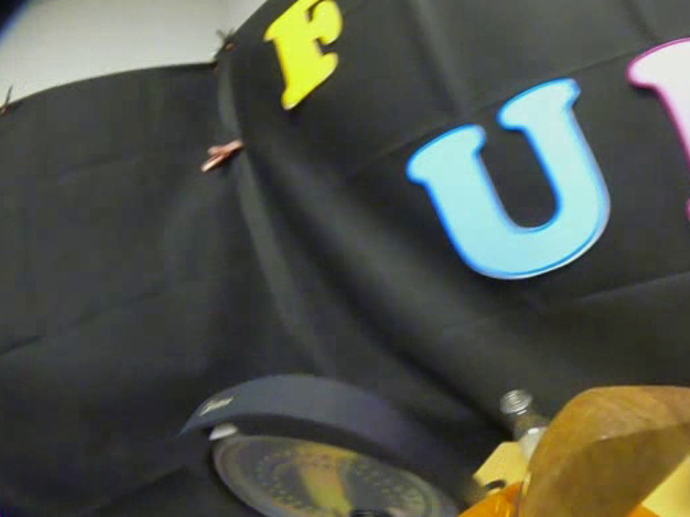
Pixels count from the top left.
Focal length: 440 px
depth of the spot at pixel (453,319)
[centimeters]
approx. 74.7 cm
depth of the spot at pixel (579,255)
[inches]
approx. 22.6 in
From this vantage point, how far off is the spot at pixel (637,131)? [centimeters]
approx. 47.1 cm
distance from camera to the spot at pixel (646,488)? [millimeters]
approx. 54 mm
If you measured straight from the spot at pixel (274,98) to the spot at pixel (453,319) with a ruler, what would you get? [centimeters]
approx. 67.2 cm
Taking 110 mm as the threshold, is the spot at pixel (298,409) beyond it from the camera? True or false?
true
